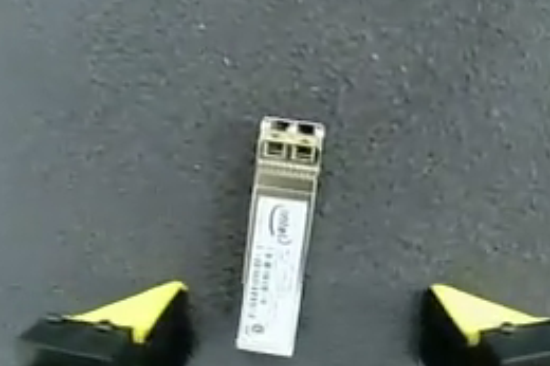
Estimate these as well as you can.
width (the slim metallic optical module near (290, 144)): 14mm
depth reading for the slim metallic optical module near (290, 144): 100mm
